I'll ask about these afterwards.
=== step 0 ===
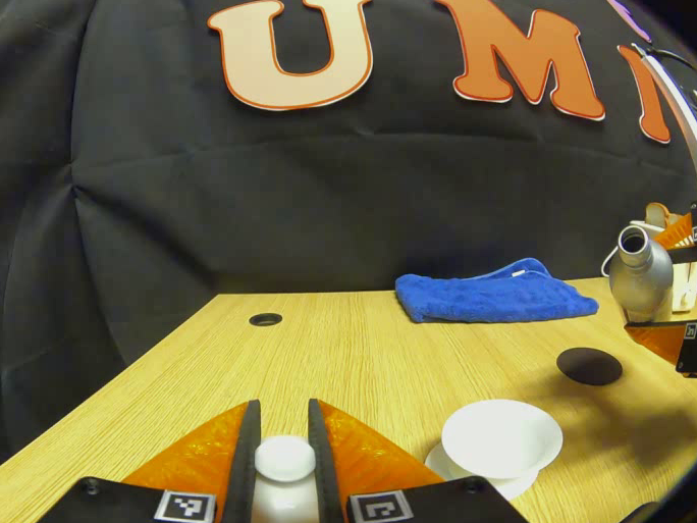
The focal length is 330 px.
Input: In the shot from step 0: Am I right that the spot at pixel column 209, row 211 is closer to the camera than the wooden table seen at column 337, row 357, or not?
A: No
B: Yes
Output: A
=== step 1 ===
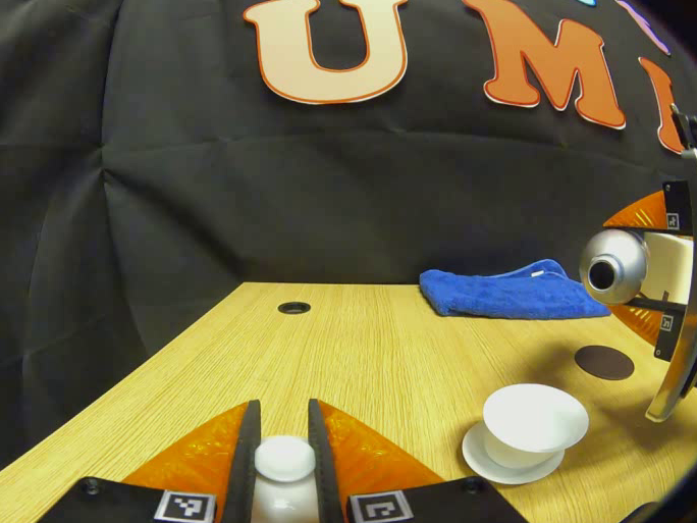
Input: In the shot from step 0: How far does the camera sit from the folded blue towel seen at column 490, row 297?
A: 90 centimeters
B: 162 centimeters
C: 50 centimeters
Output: C
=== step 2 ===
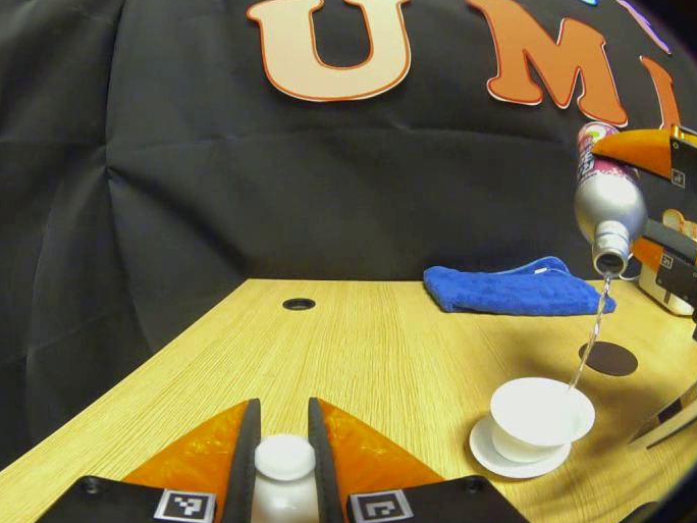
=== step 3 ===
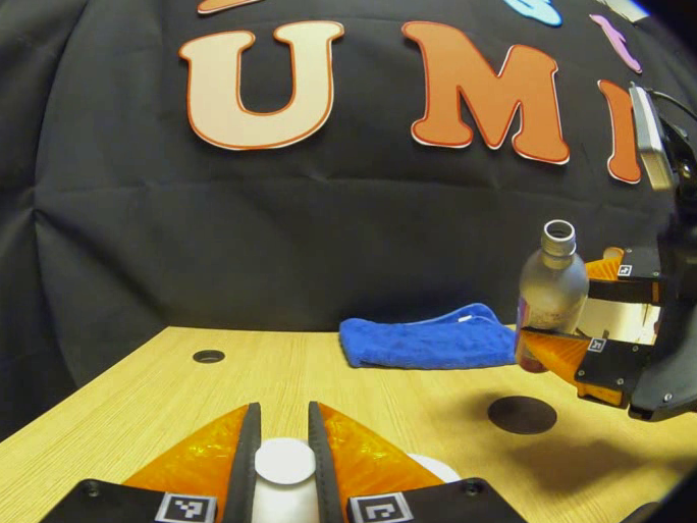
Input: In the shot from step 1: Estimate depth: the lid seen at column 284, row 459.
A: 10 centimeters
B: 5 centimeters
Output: A
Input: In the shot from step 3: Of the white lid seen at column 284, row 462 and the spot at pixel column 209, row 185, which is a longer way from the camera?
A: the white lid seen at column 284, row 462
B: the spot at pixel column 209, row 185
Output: B
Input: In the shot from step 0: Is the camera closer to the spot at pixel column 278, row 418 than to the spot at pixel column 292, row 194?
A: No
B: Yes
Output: B
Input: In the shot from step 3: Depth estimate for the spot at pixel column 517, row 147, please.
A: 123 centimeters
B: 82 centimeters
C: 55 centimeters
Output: C
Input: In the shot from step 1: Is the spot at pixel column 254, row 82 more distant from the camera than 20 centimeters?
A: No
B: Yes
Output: B
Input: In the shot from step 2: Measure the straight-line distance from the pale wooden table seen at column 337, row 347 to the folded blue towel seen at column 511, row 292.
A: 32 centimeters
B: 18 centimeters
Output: A
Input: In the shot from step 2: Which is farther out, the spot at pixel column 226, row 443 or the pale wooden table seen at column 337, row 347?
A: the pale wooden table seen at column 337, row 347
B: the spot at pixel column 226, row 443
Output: A
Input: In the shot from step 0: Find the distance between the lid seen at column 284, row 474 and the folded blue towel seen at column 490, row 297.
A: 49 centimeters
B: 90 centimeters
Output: A
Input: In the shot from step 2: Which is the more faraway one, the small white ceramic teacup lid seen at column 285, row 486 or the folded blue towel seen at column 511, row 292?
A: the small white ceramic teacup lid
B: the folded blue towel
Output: B
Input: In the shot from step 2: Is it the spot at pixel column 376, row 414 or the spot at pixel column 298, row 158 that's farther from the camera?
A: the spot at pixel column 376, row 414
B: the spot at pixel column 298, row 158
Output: B
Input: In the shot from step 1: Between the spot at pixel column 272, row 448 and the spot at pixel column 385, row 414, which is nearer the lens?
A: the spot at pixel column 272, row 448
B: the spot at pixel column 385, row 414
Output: A
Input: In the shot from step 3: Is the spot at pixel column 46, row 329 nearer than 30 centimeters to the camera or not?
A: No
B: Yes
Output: A
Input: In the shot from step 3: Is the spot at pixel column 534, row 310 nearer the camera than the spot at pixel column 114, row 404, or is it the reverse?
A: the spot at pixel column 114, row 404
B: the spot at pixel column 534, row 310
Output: B
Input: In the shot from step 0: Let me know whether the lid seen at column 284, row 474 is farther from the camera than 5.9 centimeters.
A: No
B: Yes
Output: B
